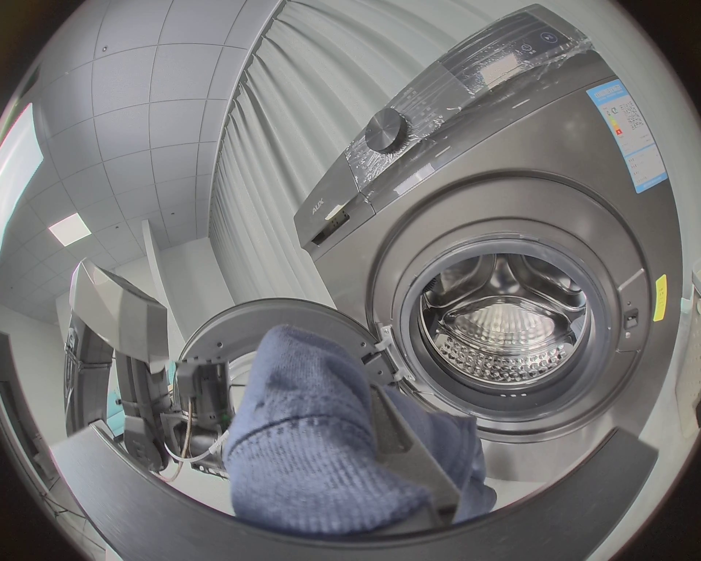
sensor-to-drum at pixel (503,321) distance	445 millimeters
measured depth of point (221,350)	271 millimeters
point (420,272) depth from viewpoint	266 millimeters
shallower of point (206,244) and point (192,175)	point (192,175)
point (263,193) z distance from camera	1434 millimeters
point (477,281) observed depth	464 millimeters
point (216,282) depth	3425 millimeters
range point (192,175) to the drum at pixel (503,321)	3552 millimeters
